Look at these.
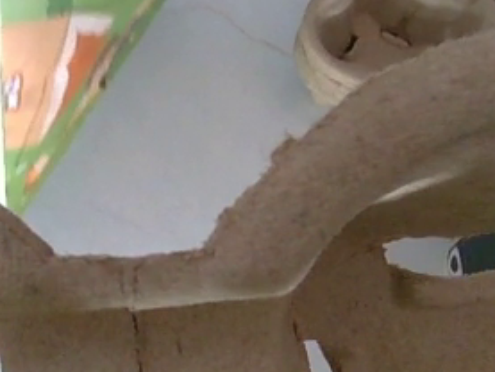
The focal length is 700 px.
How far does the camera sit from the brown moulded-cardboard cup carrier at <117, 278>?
~67 mm
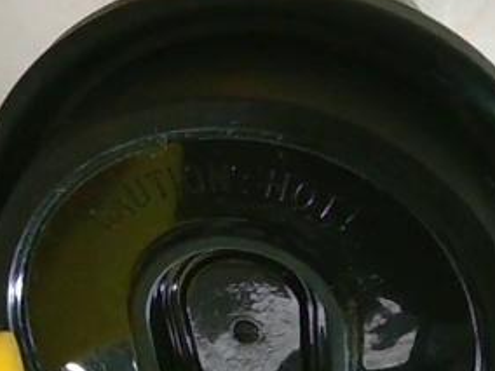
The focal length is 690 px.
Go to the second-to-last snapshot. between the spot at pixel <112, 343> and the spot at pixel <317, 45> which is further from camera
the spot at pixel <317, 45>
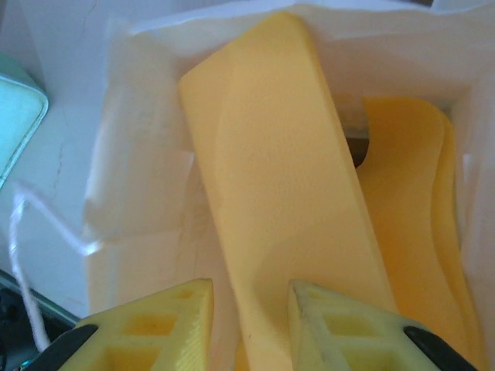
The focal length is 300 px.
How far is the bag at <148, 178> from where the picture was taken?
~115 mm
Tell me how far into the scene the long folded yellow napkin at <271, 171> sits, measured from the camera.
~98 mm
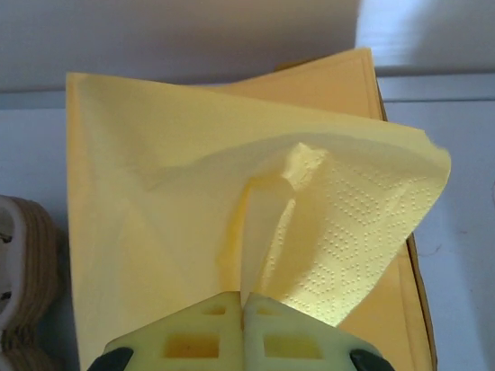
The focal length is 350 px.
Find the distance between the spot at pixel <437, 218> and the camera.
~253 mm
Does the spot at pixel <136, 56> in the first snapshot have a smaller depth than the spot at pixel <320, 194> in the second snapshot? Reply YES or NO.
NO
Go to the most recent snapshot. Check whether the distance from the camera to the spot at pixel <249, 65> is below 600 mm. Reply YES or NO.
YES
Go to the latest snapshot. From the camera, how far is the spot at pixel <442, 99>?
~275 mm
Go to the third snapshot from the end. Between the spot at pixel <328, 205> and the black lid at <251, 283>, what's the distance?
~17 mm
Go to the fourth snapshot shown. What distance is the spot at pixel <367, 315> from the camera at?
~200 mm
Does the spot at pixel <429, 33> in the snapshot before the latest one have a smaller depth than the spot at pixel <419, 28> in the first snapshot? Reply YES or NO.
YES
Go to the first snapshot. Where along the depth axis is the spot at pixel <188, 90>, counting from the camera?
~467 mm
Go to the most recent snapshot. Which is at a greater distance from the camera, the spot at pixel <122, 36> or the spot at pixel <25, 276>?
the spot at pixel <122, 36>
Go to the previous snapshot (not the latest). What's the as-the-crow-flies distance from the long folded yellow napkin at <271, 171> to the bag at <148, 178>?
~48 mm
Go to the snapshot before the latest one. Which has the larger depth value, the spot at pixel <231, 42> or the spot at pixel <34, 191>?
the spot at pixel <34, 191>
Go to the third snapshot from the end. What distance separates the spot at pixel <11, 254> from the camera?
~93 mm
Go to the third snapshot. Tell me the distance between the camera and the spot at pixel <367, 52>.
~101 mm
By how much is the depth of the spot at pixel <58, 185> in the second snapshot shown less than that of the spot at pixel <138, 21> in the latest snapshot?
171 mm
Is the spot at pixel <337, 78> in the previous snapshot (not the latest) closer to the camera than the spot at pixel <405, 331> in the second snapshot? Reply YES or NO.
NO
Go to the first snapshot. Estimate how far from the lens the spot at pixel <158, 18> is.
~486 mm
